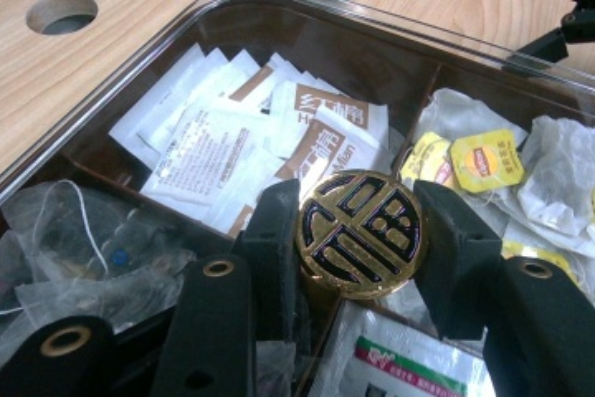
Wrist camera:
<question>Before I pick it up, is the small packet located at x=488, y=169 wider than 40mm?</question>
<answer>no</answer>
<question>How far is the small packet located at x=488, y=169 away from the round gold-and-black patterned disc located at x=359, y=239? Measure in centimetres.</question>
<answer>roughly 11.0cm</answer>
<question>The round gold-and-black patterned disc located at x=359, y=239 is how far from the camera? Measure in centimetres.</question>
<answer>roughly 8.9cm</answer>
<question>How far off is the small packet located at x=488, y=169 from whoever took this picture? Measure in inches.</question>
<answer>roughly 6.7in</answer>
